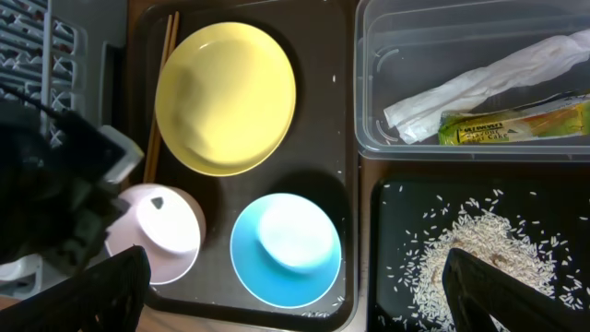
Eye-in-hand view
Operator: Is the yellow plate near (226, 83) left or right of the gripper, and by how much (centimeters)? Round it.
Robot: Left: 9 cm
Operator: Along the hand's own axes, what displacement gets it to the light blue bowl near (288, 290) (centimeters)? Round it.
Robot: Left: 1 cm; down: 19 cm; forward: 17 cm
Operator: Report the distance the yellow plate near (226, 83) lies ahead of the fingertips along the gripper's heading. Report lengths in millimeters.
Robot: 314 mm
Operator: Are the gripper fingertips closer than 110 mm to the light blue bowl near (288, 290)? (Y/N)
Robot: N
